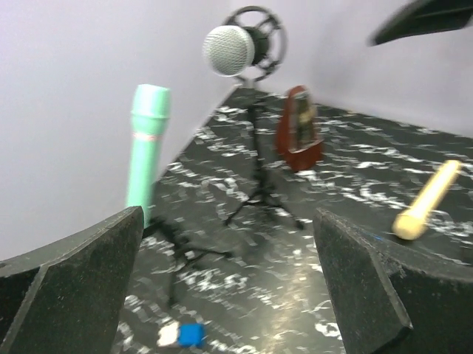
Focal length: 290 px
The depth at the teal microphone located at (151, 102) is 36.6cm.
The camera sees the tripod stand located at (263, 197) at a depth of 65.0cm.
